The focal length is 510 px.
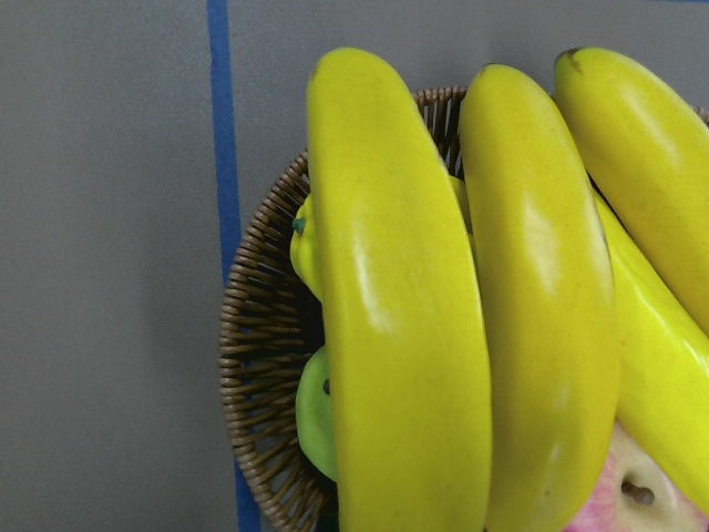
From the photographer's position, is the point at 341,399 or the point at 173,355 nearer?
the point at 341,399

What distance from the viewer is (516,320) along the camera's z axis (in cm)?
15.0

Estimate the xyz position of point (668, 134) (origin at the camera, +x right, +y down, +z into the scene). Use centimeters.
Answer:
(11.3, -4.7, 18.4)

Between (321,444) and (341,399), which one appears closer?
(341,399)

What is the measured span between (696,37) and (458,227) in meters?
0.28

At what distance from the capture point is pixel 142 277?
0.788 ft

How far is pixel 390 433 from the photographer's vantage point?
0.12m

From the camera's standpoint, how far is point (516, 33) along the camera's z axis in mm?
288

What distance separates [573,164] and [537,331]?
60 millimetres

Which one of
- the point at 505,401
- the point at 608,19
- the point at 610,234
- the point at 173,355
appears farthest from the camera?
the point at 608,19

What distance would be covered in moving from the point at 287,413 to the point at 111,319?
0.09 metres

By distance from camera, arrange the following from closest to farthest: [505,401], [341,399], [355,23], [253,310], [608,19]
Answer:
[341,399]
[505,401]
[253,310]
[355,23]
[608,19]

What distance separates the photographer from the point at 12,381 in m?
0.23

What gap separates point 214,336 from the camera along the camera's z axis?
243 millimetres

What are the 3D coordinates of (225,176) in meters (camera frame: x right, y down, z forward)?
(-0.064, -0.043, 0.252)

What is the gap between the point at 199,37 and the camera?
256 millimetres

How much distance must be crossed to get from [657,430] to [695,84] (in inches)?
9.45

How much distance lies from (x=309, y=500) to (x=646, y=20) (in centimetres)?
32.5

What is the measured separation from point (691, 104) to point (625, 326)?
0.686 ft

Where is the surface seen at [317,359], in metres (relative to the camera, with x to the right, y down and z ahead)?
(-0.014, 0.037, 0.198)

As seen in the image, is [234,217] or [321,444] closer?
[321,444]

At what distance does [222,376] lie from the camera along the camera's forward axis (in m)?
0.20

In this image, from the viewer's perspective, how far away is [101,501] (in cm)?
22.7
